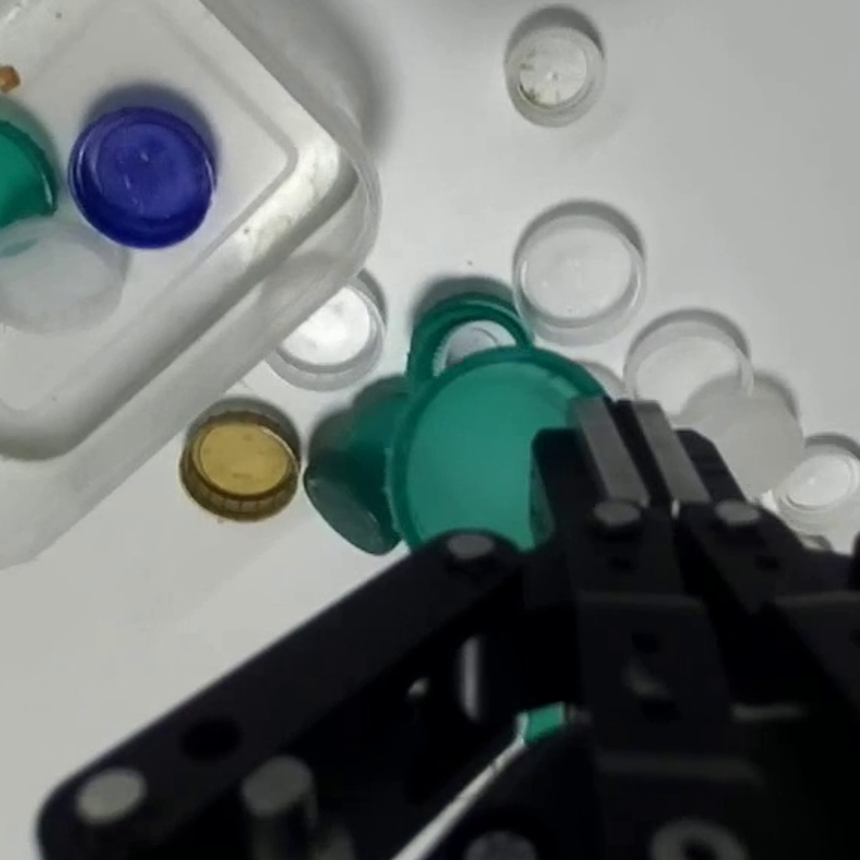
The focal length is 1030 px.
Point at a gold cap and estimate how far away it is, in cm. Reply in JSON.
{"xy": [241, 451], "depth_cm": 34.7}
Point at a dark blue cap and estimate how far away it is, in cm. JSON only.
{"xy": [142, 154], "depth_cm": 29.2}
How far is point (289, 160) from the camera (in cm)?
30.4
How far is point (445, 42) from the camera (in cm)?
28.9
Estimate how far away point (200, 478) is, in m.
0.351
